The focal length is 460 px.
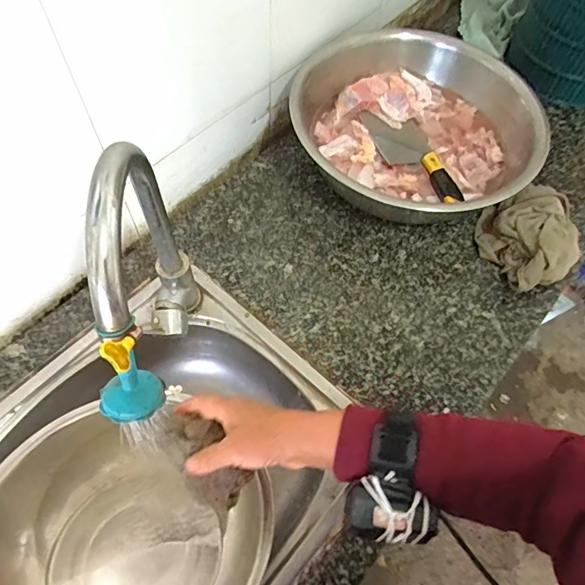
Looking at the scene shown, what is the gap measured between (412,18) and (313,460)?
1.000 metres

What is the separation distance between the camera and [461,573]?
1167 mm

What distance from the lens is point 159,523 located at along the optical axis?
52.7cm

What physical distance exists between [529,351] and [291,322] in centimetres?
111.3

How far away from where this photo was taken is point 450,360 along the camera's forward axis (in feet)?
2.073

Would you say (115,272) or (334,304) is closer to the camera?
(115,272)

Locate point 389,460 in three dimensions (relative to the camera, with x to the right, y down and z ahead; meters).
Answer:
(0.077, 0.134, 0.368)

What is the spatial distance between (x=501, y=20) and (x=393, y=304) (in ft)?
2.462

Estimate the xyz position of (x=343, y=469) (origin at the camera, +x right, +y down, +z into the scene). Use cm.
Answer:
(4.2, 14.6, 38.1)

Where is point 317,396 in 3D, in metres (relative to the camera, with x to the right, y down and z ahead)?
(0.032, 0.134, 0.596)

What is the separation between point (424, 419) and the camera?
0.384 metres

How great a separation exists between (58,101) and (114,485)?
0.435 m

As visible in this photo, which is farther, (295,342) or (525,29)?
(525,29)

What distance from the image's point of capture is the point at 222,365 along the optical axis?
2.280ft

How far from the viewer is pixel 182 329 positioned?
0.584m

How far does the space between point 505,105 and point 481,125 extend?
4.8 centimetres

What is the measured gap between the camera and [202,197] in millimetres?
758

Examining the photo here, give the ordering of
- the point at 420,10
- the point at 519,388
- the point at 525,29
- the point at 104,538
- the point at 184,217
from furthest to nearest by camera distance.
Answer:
1. the point at 519,388
2. the point at 420,10
3. the point at 525,29
4. the point at 184,217
5. the point at 104,538

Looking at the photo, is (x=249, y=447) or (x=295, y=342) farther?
(x=295, y=342)

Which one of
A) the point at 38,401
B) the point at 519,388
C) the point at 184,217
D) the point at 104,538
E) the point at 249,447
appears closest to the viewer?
the point at 249,447

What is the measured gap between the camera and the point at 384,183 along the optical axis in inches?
28.75

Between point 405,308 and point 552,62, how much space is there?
62.0cm

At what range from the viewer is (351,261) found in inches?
27.61
